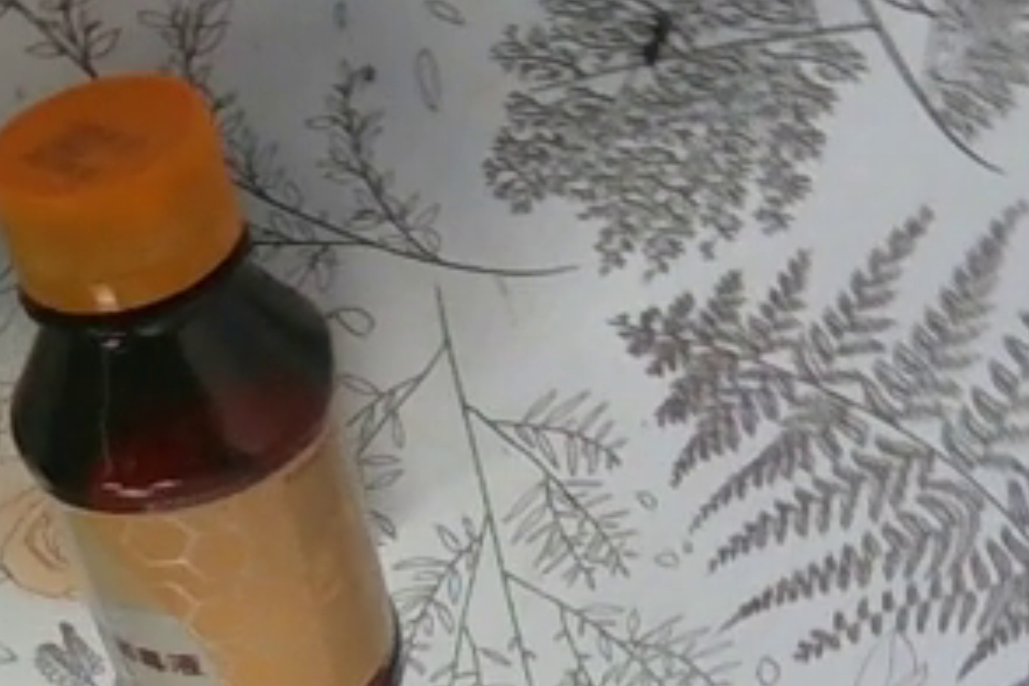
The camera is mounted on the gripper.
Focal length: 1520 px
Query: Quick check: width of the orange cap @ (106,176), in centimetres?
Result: 2.5 centimetres
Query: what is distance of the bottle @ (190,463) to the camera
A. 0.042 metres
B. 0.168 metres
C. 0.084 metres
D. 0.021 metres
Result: B. 0.168 metres
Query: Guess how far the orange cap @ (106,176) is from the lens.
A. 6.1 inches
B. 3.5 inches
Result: A. 6.1 inches
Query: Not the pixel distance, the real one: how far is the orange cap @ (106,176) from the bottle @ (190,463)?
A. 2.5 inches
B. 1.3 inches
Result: B. 1.3 inches
